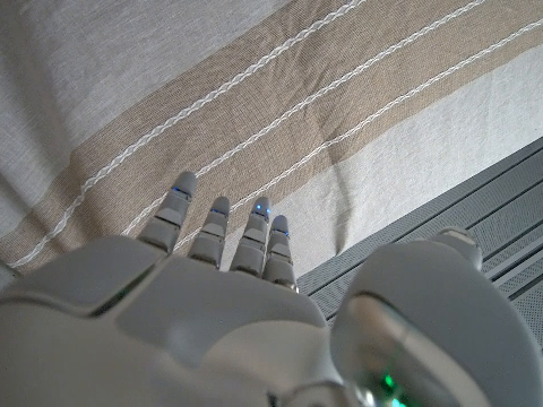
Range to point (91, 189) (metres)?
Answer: 0.496 metres
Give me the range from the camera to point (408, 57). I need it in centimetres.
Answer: 57.1 centimetres
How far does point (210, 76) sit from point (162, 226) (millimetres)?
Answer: 443 millimetres
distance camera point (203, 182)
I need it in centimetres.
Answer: 56.2 centimetres
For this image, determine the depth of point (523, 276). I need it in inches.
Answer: 45.6 inches
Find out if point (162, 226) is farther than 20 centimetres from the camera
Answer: no
